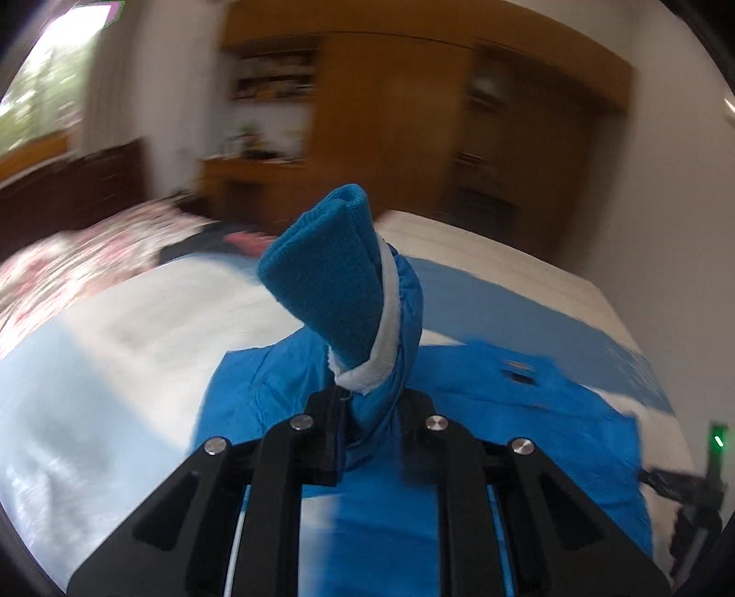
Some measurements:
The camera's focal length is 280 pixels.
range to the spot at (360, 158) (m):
1.84
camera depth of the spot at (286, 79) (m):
1.91
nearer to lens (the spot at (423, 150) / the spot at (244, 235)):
spot at (244, 235)
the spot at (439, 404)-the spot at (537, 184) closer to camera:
spot at (439, 404)
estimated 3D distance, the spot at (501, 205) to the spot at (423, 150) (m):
0.65
